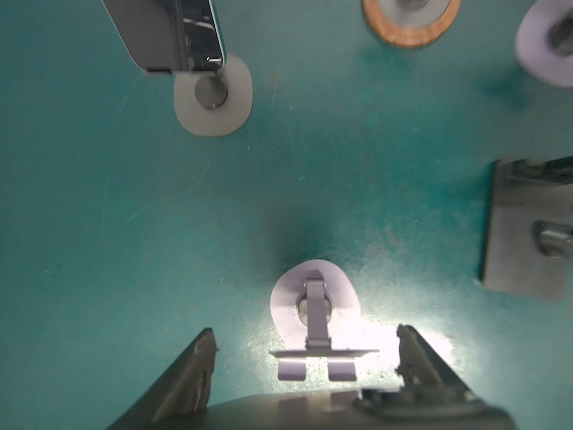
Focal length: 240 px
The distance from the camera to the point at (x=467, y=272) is 21.6cm.
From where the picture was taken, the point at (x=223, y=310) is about 24.5cm away.
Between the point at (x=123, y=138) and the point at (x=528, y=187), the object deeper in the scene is the point at (x=123, y=138).
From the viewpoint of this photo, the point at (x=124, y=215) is 26.1cm away.
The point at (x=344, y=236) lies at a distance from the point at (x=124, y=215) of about 22.5cm.
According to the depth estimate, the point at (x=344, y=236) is 23.2cm from the camera.
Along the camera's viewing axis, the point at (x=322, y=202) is 23.5cm out.
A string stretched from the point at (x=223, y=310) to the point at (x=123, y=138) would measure 19.6cm.
